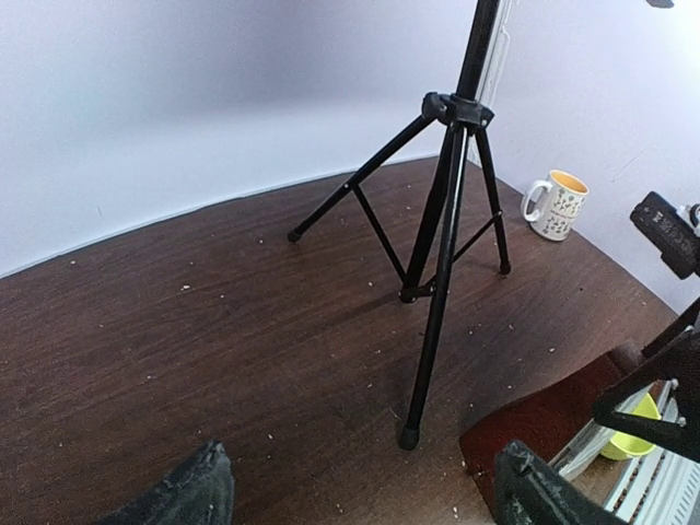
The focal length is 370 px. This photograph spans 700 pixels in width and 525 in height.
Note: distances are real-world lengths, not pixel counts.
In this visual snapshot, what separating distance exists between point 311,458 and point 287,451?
0.02 metres

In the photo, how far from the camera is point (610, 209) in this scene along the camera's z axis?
694 millimetres

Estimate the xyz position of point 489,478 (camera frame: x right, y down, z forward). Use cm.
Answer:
(12.4, 19.6, 30.1)

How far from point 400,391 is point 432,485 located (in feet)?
0.36

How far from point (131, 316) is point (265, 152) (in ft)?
1.23

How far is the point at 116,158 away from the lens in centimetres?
46.5

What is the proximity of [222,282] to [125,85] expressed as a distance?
32.9cm

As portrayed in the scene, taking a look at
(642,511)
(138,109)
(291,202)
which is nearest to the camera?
(642,511)

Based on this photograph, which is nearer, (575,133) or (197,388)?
(197,388)

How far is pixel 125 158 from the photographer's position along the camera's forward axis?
0.48 metres

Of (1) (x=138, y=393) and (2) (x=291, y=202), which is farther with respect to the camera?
(2) (x=291, y=202)

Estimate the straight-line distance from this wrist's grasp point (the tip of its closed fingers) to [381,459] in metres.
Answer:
0.27

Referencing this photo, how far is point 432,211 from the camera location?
0.38m

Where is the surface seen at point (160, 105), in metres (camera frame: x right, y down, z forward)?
(-0.303, -0.255, 0.466)

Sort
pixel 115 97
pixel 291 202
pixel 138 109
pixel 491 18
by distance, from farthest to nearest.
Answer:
pixel 291 202, pixel 138 109, pixel 115 97, pixel 491 18

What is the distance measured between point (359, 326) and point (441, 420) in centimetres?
15.3

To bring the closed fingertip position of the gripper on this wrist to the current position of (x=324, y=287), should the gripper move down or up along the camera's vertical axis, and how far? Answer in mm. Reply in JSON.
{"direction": "up", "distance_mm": 35}

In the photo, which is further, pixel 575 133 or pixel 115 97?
pixel 575 133

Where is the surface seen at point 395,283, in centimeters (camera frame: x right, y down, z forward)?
(5.0, 1.4, 51.6)

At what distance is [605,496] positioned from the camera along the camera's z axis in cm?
30.1

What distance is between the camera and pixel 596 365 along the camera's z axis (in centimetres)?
22.2

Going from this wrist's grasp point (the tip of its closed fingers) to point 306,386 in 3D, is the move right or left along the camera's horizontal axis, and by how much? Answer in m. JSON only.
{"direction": "left", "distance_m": 0.057}

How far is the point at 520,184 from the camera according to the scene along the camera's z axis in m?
0.83

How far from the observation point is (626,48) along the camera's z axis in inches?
20.77

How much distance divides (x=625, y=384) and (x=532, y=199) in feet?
2.04

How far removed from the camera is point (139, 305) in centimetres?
41.9

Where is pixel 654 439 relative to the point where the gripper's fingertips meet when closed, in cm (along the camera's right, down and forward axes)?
(15.7, 3.5, 4.7)
